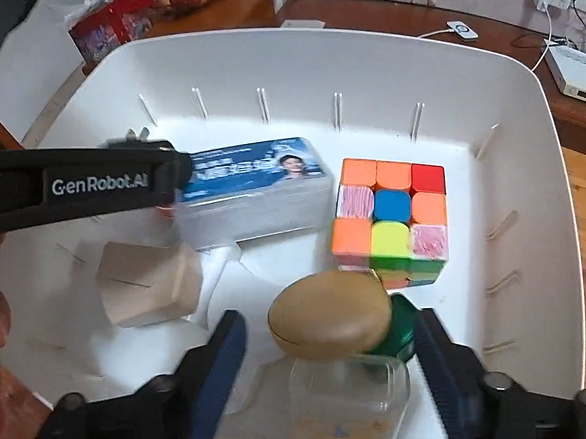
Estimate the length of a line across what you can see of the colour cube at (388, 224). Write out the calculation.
Real size ~ 5.4 cm
Edges: (335, 220), (447, 229)
Apparent size = sqrt((447 - 335)**2 + (229 - 220)**2) = 112 px
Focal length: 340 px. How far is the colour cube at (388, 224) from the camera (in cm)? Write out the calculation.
Depth = focal length * real size / apparent size = 340 * 5.4 / 112 = 16.4 cm
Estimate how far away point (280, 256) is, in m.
0.21
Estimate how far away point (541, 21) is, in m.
0.78
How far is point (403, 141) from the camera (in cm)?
24.8
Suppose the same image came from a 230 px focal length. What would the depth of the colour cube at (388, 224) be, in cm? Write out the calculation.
Depth = focal length * real size / apparent size = 230 * 5.4 / 112 = 11.1 cm
